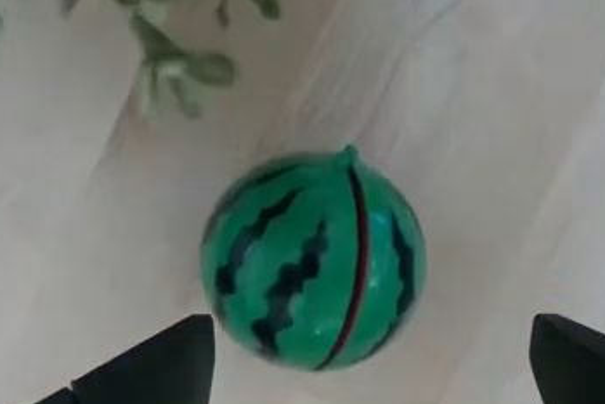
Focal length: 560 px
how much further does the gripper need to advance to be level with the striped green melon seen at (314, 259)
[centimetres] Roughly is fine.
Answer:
Looking down the gripper's axis, the fingertips are behind the striped green melon seen at (314, 259) by 3cm.
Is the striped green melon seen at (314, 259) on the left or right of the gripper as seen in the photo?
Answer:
To grasp the striped green melon seen at (314, 259), the jaws have to slide left.
